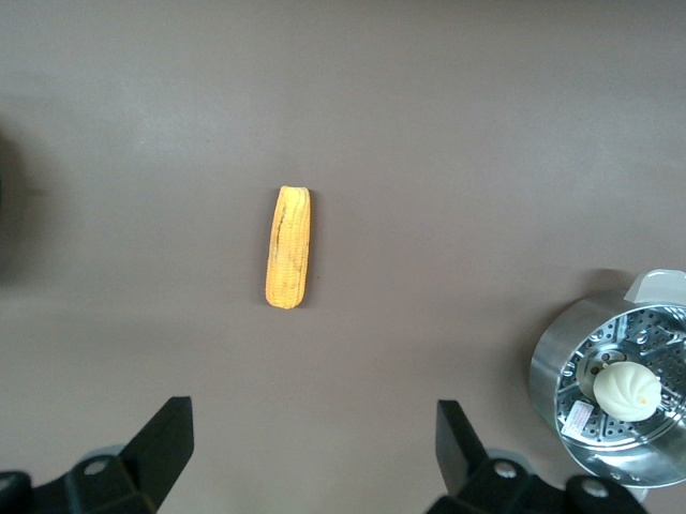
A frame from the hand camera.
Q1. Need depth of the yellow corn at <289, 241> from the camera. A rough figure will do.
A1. Approx. 51 cm.

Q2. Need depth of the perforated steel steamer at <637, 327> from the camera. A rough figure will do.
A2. Approx. 56 cm.

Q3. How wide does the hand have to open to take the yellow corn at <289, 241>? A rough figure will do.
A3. Approx. 5 cm.

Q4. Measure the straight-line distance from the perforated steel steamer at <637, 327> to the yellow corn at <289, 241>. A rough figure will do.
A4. Approx. 48 cm.

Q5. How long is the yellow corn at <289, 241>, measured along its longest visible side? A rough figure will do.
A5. Approx. 15 cm.

